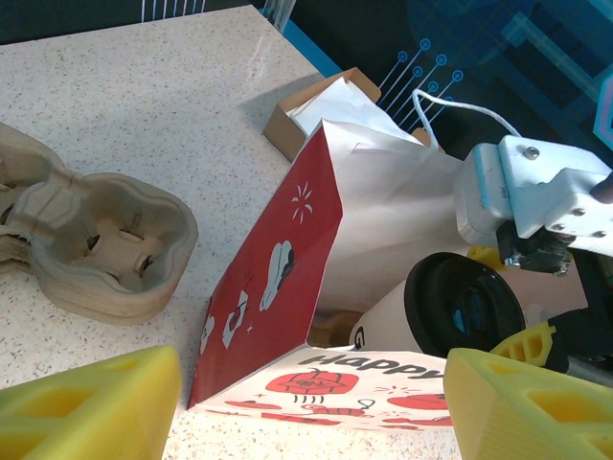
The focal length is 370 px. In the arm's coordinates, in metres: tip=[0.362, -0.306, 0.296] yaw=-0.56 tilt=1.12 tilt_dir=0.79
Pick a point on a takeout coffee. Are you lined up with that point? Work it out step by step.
Takeout coffee: pixel (436, 307)
Spot straight below the gripper: (167, 443)
Gap right in the image ~ 0.119 m
Gap up in the image ~ 0.066 m
Image right, in the arm's axes = (cos(yaw), sin(yaw)) = (cos(-0.56), sin(-0.56)) = (0.847, -0.531)
Image up, in the arm's axes = (-sin(yaw), cos(yaw)) = (0.531, 0.847)
Move = gap right * image right + gap up * image up = 0.119 * (0.847, -0.531) + 0.066 * (0.531, 0.847) = (0.136, -0.007) m
Goal = tip + move = (0.362, -0.306) + (0.136, -0.007) = (0.498, -0.313) m
Distance to move = sqrt(0.136**2 + (-0.007)**2) = 0.136 m
Lined up (within 0.02 m)? 0.136 >= 0.02, so no
